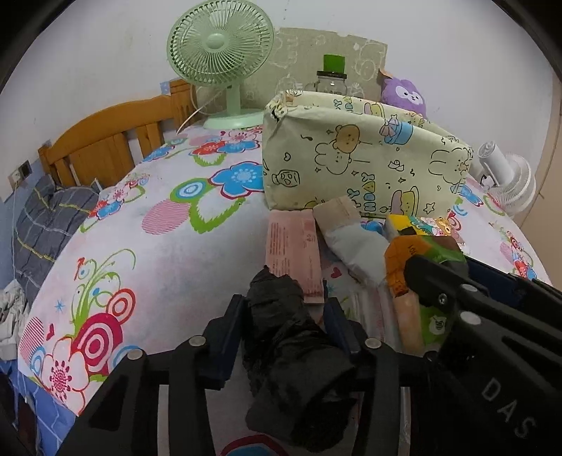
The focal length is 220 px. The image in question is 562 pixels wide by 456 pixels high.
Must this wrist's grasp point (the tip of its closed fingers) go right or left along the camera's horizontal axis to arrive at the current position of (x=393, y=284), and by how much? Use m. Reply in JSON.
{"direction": "right", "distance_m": 0.064}

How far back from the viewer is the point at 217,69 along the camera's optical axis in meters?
0.303

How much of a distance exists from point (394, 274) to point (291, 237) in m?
0.082

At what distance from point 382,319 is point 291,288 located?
6.0cm

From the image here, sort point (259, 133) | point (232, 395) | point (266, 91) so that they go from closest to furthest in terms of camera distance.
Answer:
point (232, 395), point (259, 133), point (266, 91)

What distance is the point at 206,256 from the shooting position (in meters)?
0.164

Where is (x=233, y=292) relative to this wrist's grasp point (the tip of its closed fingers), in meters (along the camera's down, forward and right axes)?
(-0.002, 0.012, -0.034)

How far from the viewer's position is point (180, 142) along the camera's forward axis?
376 millimetres

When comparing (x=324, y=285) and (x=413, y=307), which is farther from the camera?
(x=324, y=285)

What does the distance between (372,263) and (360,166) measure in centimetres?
7.9

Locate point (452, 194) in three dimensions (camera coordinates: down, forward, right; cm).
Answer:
(-5.1, 16.5, 17.2)

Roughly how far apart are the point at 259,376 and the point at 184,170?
284 millimetres

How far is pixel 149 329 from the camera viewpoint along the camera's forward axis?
117 mm

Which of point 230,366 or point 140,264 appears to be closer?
point 230,366

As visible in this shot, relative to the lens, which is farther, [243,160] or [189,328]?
[243,160]

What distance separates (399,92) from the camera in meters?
0.414

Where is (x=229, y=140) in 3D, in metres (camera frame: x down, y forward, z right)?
(-0.195, 0.362, -0.101)

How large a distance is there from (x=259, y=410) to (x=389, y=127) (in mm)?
189

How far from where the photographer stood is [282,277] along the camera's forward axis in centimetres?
12.6

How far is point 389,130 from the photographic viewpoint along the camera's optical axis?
0.132 m

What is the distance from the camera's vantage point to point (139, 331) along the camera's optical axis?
0.376 feet

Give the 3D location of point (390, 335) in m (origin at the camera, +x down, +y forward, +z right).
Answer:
(0.053, 0.108, 0.063)

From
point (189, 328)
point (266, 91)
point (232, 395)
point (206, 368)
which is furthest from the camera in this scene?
point (266, 91)

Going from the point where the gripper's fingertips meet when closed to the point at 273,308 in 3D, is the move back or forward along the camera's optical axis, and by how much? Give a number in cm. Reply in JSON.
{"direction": "back", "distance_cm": 2.2}

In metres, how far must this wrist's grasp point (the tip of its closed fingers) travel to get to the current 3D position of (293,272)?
0.023

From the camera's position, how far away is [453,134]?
1.749 feet

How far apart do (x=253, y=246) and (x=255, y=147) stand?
226mm
